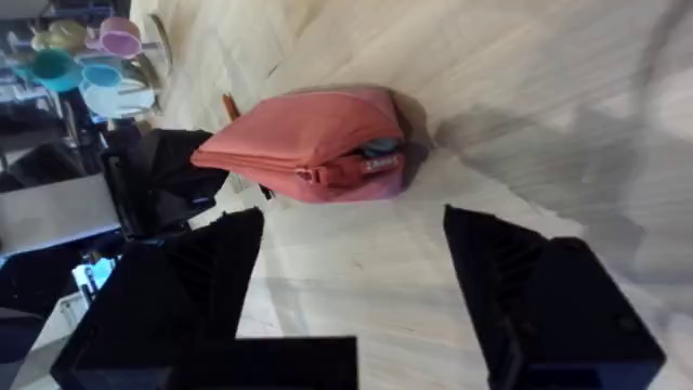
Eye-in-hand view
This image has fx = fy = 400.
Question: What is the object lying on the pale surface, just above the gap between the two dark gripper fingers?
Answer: It is a soft zippered pouch, reddish-pink in colour.

Question: So how far away from us is pixel (393, 52) in this picture?
Answer: 266 millimetres.

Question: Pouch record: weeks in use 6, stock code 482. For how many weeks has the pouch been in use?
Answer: 6 weeks

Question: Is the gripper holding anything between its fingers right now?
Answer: No, there is nothing between the gripper's fingers.

Question: Compared with the point at (309, 134), is pixel (214, 48) farther from the camera? (yes/no)
Answer: Yes.

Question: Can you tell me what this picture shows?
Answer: A robot's or hand-held gripper's dark fingers point toward a reddish-pink zippered pouch on a pale, wood-grained surface, with colourful cups and other clutter at the upper left.

Question: At what distance from the camera does pixel (420, 81) appear?
Answer: 256 millimetres.

